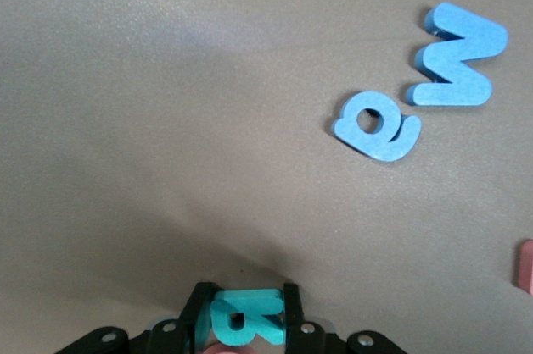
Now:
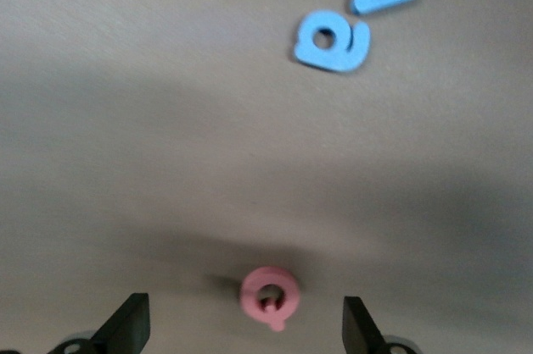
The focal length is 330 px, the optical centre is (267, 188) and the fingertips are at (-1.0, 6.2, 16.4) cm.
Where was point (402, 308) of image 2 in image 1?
out of view
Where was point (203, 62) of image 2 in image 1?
[229, 106]
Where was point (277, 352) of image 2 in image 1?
out of view
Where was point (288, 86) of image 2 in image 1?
[315, 158]
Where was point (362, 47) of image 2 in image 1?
[408, 141]
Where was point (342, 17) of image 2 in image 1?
[395, 104]
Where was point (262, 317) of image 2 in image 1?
out of view
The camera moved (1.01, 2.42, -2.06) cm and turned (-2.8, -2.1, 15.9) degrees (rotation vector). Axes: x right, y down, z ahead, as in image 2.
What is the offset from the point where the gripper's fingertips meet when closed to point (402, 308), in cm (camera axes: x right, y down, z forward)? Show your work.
Match in image 1: out of view, so can't triangulate
Estimated depth ≈ 19.7 cm
Right of the camera = (x - centre x) * depth / focal length = (402 - 267) * 19.7 / 330 = 8.1 cm
Down from the camera = (y - centre y) * depth / focal length = (308 - 188) * 19.7 / 330 = 7.2 cm
From the fingertips = (right, down, depth) - fingertips = (8.1, 7.2, 19.7) - (-1.0, 6.2, 16.4) = (9.1, 1.0, 3.3) cm
Is that point where the fingertips would close? no
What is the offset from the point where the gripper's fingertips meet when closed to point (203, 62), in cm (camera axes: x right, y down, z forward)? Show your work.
Match in image 1: (229, 106)
Lens distortion: small
Without the rotation = (229, 106) rotated by (2.8, 2.1, -15.9) degrees = (217, 101)
Shift in y = 101 - 62 = 39 px
Pixels from centre = 101 - 188 = -87 px
Depth = (focal length * move down - pixels from centre * move ahead) / shift = (330 * 2.42 - (-87) * (-2.06)) / 39 = (798.6 - 179.22) / 39 = 619.38 / 39 = 15.9 cm
Right of the camera = (x - centre x) * depth / focal length = (203 - 267) * 15.9 / 330 = -3.1 cm
Down from the camera = (y - centre y) * depth / focal length = (62 - 188) * 15.9 / 330 = -6.1 cm
From the fingertips = (right, down, depth) - fingertips = (-3.1, -6.1, 15.9) - (-1.0, 6.2, 16.4) = (-2.1, -12.3, -0.5) cm
Is that point where the fingertips would close? no
